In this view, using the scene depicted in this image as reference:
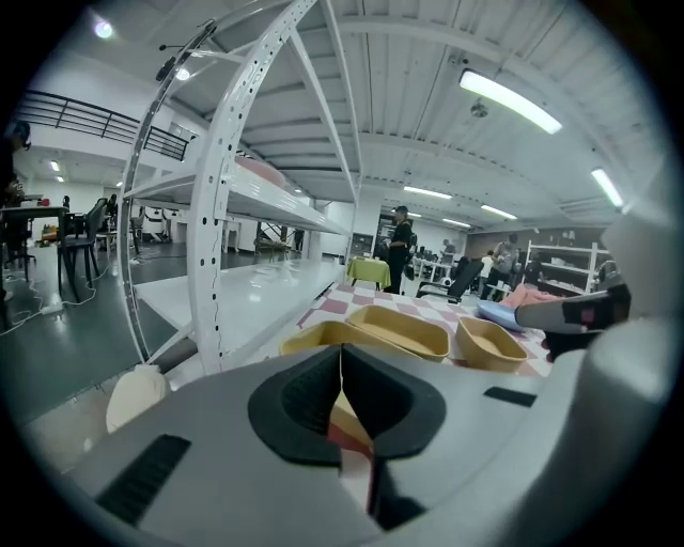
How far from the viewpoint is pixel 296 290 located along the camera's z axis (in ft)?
2.513

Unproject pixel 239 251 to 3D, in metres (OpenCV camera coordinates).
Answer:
(-2.403, -0.405, 3.531)

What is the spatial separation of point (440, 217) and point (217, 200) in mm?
5614

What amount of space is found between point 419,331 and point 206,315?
0.378m

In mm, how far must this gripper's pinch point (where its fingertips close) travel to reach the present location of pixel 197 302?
239

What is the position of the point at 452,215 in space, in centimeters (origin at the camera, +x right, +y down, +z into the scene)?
(351.8, -165.5, 428.8)

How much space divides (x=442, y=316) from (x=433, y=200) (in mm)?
5253

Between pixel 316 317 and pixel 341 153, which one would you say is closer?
pixel 316 317

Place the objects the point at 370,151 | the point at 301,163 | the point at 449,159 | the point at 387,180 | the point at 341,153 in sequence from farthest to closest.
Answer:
the point at 387,180
the point at 370,151
the point at 449,159
the point at 301,163
the point at 341,153

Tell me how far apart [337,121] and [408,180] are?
362.9cm

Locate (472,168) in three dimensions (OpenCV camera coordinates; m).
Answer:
(2.697, -2.029, 2.387)

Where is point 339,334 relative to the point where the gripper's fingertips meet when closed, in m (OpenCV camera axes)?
(-0.008, 0.048, 0.125)

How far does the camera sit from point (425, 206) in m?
4.499

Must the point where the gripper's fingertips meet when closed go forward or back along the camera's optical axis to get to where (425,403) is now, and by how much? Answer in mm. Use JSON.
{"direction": "back", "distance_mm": 67}

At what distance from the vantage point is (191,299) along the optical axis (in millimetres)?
193

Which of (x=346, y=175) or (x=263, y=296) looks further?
(x=346, y=175)

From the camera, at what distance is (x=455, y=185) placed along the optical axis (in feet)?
10.891

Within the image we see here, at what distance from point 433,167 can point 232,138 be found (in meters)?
4.047

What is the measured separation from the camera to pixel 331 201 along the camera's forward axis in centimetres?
202.6

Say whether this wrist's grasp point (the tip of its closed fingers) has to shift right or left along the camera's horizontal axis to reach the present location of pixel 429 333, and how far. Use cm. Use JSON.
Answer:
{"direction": "right", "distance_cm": 16.0}

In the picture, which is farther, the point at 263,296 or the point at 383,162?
the point at 383,162

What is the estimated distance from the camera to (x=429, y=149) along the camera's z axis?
2.177m

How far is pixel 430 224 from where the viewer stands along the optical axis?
15.257 ft

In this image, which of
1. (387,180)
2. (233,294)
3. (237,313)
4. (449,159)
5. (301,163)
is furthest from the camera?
(387,180)

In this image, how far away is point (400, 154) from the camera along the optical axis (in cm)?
277.0

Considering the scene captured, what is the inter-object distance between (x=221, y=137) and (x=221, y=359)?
1.263 ft

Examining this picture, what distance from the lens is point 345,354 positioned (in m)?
0.095
